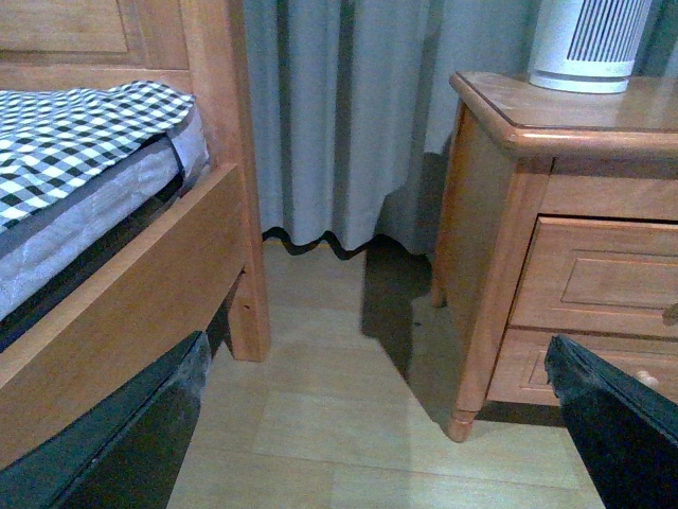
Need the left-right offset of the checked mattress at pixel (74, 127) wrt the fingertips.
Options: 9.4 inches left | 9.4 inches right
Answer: 9.4 inches left
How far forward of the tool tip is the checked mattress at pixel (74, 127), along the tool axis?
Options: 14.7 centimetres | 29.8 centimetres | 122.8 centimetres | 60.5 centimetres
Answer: 29.8 centimetres
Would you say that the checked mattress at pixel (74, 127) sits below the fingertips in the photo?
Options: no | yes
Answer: no
